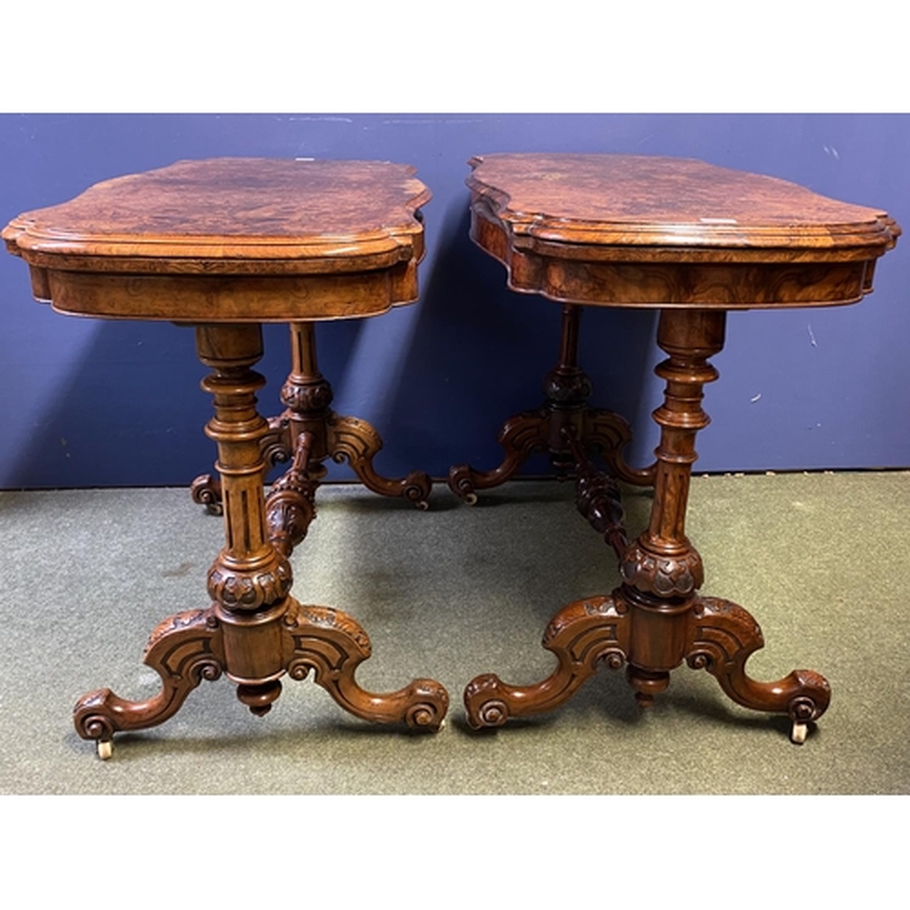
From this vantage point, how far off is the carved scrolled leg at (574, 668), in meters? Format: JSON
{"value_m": 1.8}
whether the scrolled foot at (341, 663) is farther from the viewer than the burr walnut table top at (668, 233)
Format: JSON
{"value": true}
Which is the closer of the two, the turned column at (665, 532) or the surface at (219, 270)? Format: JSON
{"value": "surface at (219, 270)"}
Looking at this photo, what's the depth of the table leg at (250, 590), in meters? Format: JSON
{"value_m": 1.7}
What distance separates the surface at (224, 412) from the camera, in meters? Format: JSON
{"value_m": 1.6}
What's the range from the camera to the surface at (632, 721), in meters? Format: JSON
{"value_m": 1.9}
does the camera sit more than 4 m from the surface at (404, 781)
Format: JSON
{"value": false}
